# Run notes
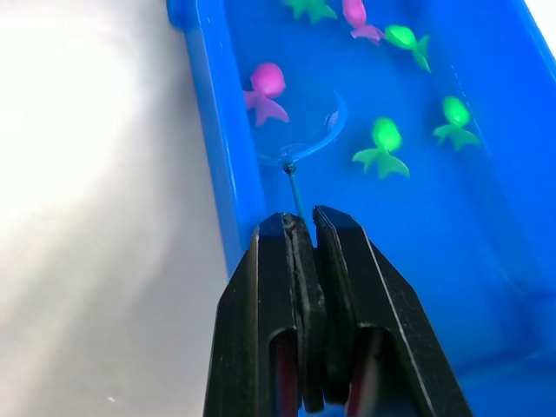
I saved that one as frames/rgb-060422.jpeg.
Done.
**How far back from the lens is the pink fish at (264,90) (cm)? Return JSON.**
{"value_cm": 17.3}

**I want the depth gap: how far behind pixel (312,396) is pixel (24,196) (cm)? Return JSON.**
{"value_cm": 8.5}

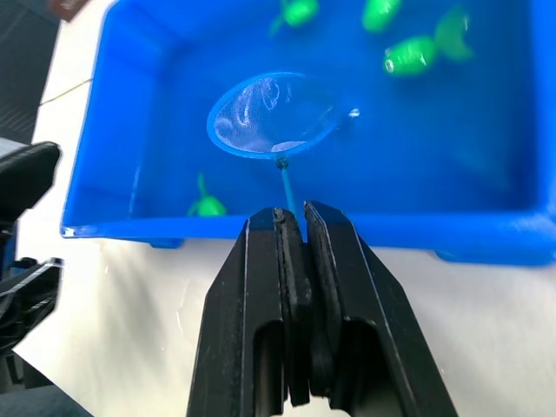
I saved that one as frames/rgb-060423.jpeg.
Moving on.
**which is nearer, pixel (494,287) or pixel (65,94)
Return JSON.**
{"value": "pixel (494,287)"}

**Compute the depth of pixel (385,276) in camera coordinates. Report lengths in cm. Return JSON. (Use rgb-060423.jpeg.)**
{"value_cm": 6.5}

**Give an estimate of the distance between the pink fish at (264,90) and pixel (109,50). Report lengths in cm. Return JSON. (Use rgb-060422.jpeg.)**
{"value_cm": 8.9}

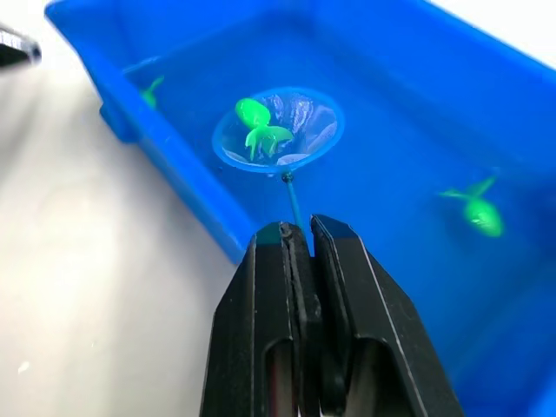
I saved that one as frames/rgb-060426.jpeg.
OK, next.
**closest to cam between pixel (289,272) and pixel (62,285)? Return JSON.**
{"value": "pixel (289,272)"}

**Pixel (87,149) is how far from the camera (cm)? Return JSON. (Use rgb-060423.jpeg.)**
{"value_cm": 24.7}

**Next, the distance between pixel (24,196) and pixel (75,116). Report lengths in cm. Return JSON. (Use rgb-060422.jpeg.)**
{"value_cm": 4.6}

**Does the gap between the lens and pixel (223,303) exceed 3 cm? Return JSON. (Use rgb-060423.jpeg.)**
{"value": true}

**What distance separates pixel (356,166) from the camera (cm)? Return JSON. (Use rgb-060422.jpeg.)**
{"value_cm": 17.9}

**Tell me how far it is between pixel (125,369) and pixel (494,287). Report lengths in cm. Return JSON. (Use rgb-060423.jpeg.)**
{"value_cm": 26.9}

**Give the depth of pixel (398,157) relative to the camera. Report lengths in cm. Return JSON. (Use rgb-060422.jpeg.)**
{"value_cm": 18.9}

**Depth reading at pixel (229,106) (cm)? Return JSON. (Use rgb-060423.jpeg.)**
{"value_cm": 19.9}

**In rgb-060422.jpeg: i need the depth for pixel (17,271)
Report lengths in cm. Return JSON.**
{"value_cm": 13.9}

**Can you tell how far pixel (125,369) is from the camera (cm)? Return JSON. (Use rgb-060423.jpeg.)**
{"value_cm": 27.1}

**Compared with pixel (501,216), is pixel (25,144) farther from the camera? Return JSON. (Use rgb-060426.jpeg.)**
{"value": true}

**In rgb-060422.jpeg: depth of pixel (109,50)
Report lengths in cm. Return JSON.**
{"value_cm": 18.5}

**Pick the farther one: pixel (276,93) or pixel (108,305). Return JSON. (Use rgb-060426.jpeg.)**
{"value": "pixel (276,93)"}

